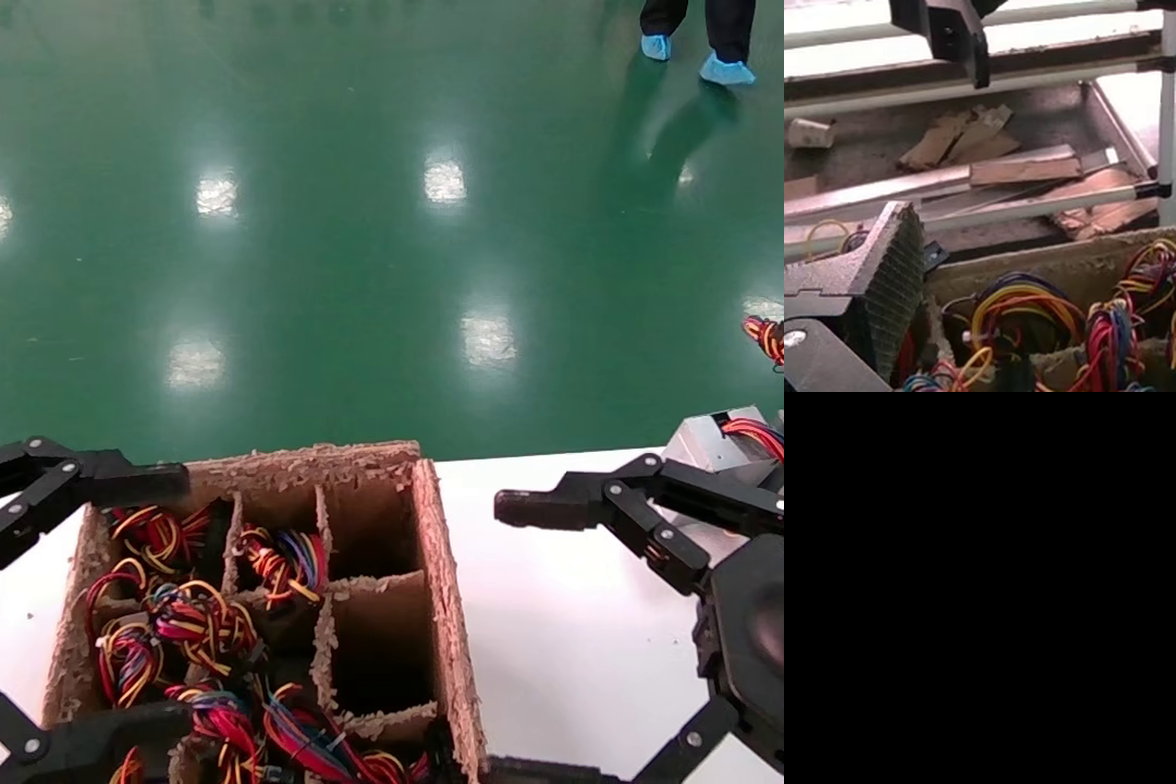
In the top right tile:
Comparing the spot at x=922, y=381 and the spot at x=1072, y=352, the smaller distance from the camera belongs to the spot at x=922, y=381.
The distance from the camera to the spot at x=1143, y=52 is 1.12m.
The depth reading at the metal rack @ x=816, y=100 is 1.21m.
